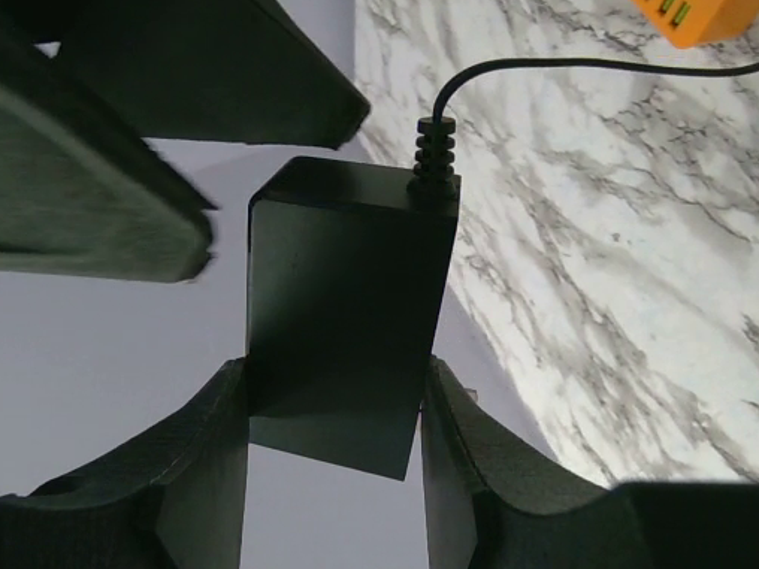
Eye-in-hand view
To grasp the black rectangular block, the gripper must open about 4.2 cm.
The actual length of the black rectangular block is close to 7.4 cm.
